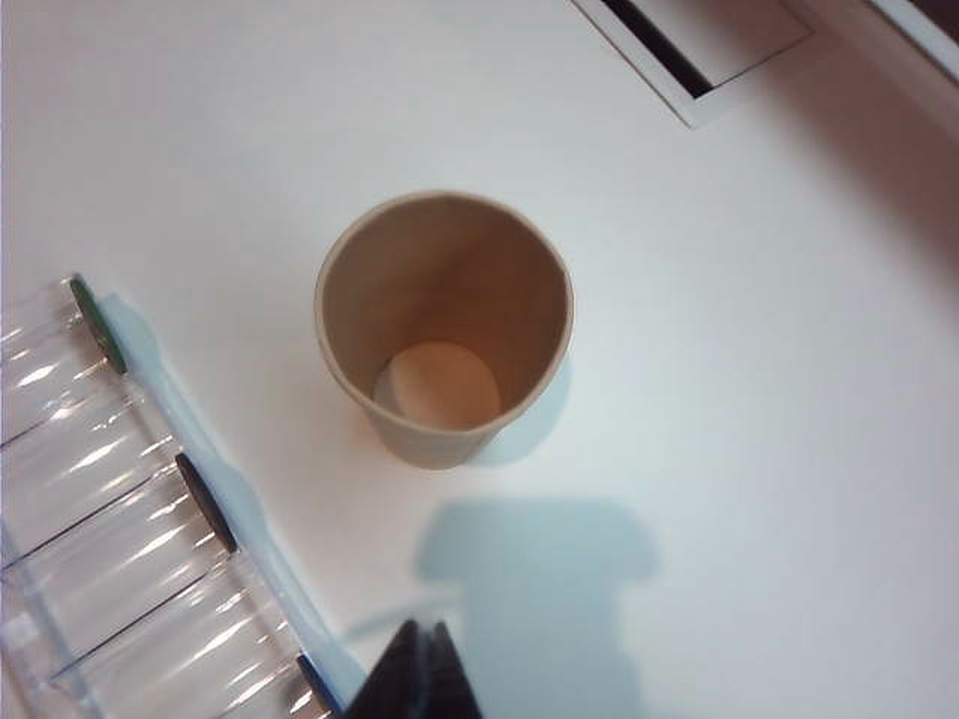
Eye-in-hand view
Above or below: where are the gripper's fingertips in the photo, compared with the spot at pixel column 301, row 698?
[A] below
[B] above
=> B
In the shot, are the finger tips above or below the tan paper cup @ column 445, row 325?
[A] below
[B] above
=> A
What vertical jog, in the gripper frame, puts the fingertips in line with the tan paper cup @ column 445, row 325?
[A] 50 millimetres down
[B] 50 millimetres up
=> A
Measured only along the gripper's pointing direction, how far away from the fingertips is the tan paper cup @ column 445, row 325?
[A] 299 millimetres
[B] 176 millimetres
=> B
